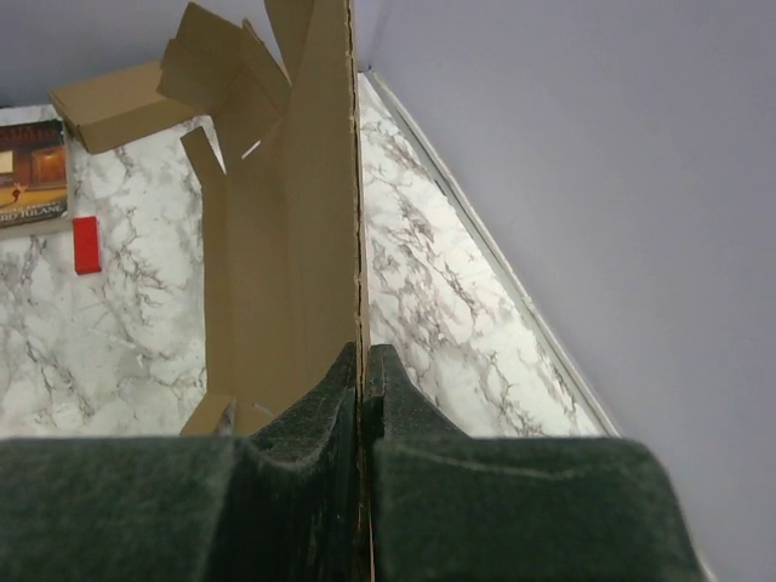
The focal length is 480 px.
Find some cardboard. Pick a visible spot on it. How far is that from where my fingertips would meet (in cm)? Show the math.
Where the fingertips would meet: at (368, 352), depth ≈ 14.9 cm
Cardboard: at (112, 109), depth ≈ 71.3 cm
Ahead = object depth − fingertip depth = 71.3 − 14.9 = 56.4 cm
Right of the fingertips ≈ -41.3 cm
Down from the fingertips ≈ -29.5 cm
Distance = √(ahead² + right² + down²) = √(56.4² + (-41.3)² + (-29.5)²) = 75.9 cm
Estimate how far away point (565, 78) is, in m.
0.607
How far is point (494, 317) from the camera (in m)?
0.730
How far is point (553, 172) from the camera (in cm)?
66.6
